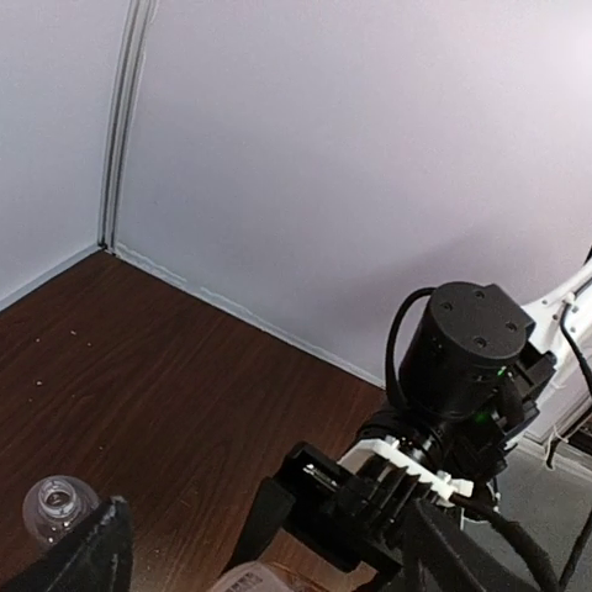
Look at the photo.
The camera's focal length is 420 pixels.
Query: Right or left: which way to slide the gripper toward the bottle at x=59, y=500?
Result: left
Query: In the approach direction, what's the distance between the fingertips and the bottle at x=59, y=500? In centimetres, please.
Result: 11.6 cm
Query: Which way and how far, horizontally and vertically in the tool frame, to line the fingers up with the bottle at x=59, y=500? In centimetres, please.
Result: left 15.5 cm; down 15.2 cm
